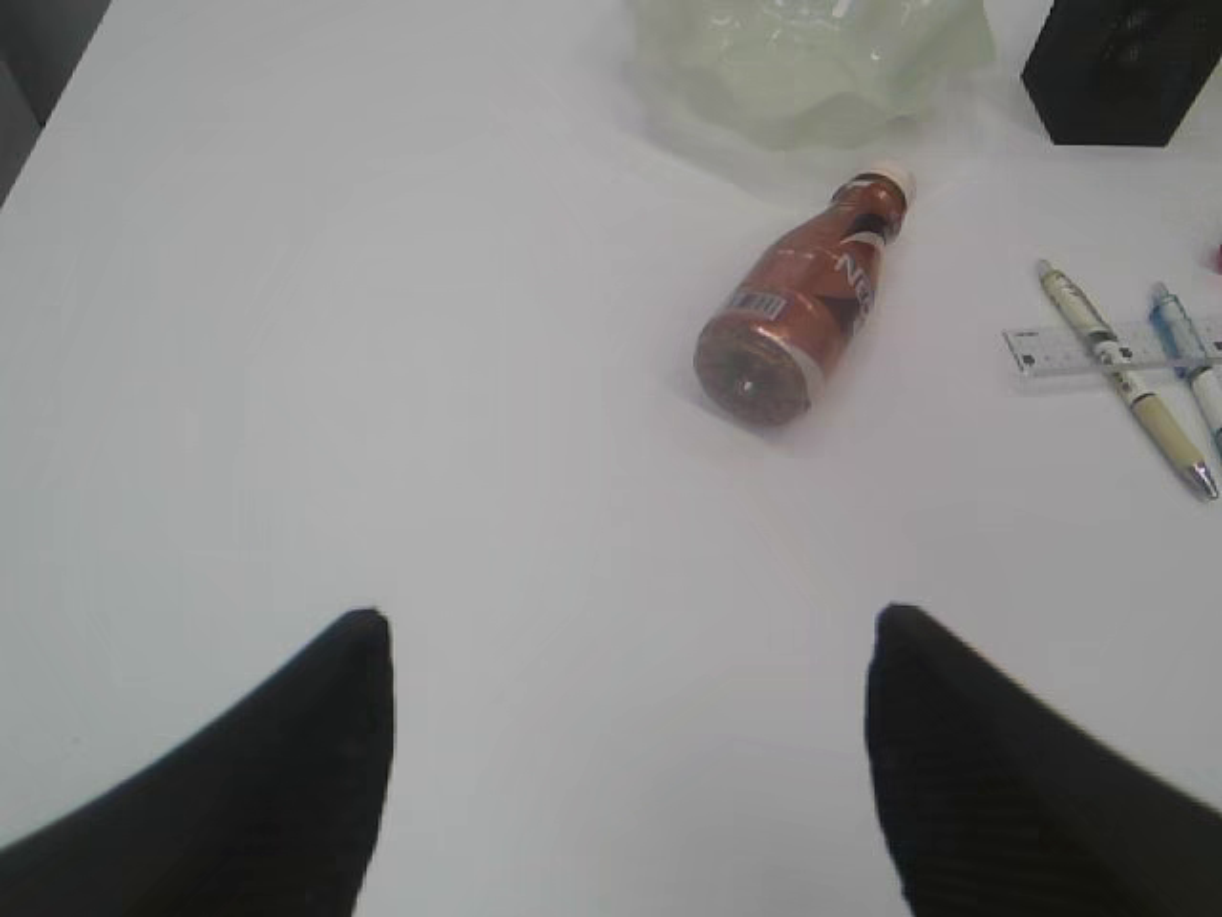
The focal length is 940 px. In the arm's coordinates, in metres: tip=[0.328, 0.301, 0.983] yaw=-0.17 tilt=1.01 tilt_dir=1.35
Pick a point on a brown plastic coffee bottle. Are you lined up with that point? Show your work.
Brown plastic coffee bottle: pixel (778, 339)
Where the gripper would land if lowered vertically: below the picture
Offset right in the picture ~ 0.076 m
Offset up in the picture ~ 0.211 m
Picture right, in the arm's axes = (cos(yaw), sin(yaw)) = (cos(-0.17), sin(-0.17)) = (0.986, -0.169)
Picture up, in the arm's axes = (-sin(yaw), cos(yaw)) = (0.169, 0.986)
Move = offset right * picture right + offset up * picture up = 0.076 * (0.986, -0.169) + 0.211 * (0.169, 0.986) = (0.111, 0.195) m
Target = tip + move = (0.328, 0.301) + (0.111, 0.195) = (0.439, 0.496) m
Distance to move = sqrt(0.111**2 + 0.195**2) = 0.224 m
Lined up (within 0.02 m)? 0.224 >= 0.02, so no
